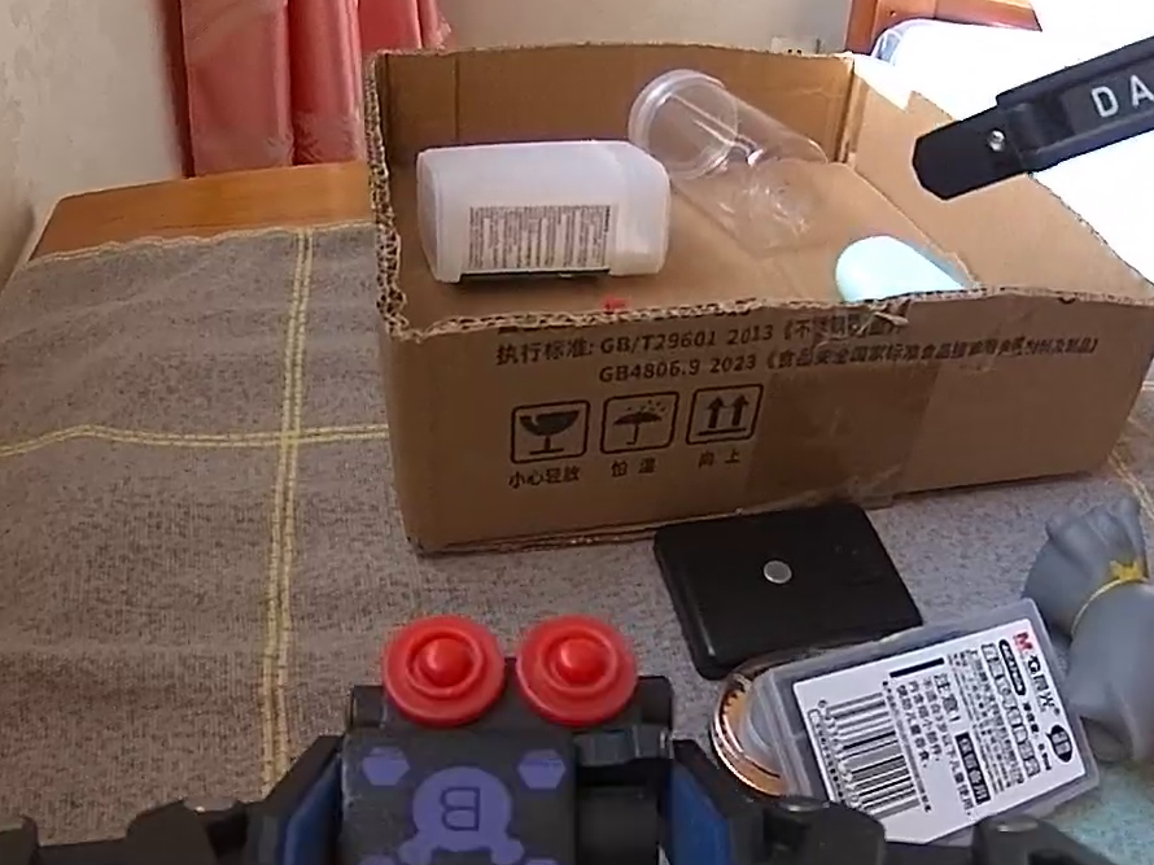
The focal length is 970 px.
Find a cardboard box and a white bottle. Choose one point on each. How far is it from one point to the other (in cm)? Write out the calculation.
Cardboard box: at (731, 387), depth ≈ 24.8 cm
White bottle: at (567, 206), depth ≈ 31.8 cm
Offset across the image ≈ 8.2 cm
Depth offset = 31.8 - 24.8 = 7.0 cm
Total distance = √(offset across the image² + depth offset²) = √(8.2² + 7.0²) = 10.8 cm
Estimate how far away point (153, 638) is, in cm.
25.4
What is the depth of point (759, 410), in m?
0.256
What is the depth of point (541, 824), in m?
0.126
